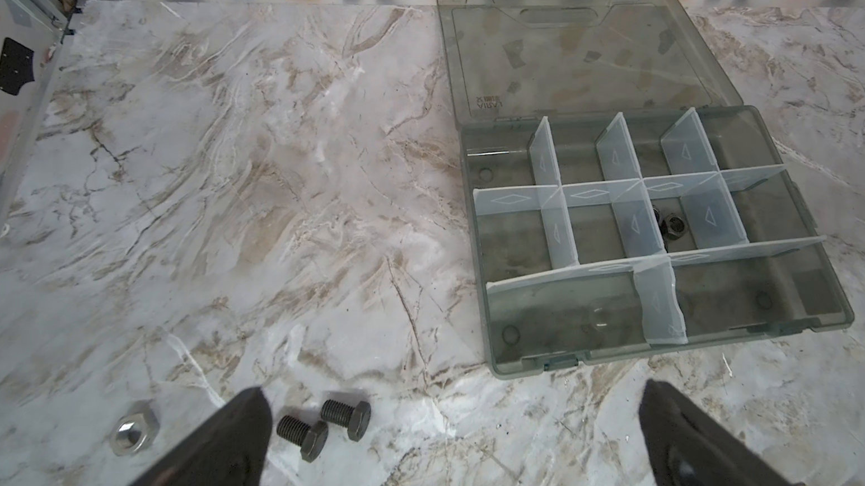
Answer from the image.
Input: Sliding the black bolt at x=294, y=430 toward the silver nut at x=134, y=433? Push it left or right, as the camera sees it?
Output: Left
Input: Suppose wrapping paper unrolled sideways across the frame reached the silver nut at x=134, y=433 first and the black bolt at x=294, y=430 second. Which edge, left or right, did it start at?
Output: Left
